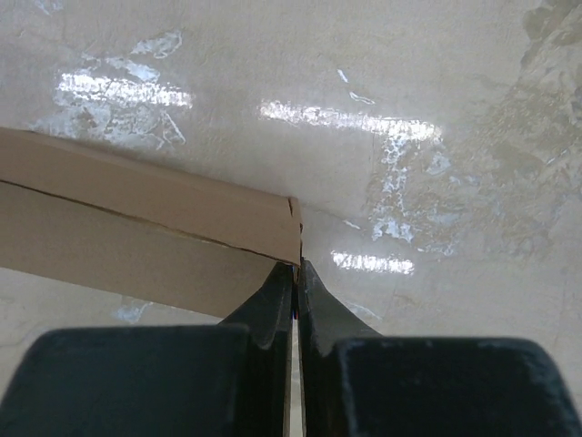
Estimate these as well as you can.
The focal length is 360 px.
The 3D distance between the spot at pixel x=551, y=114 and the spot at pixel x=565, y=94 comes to 15 millimetres.
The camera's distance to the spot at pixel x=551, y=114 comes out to 240 millimetres.
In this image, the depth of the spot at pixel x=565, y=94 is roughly 238 millimetres.
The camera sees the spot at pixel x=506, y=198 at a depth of 252 millimetres.
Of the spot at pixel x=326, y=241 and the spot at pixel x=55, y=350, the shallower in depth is the spot at pixel x=55, y=350.
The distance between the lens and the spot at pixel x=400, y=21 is 225 millimetres.
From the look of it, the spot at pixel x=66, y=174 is 204 millimetres from the camera.
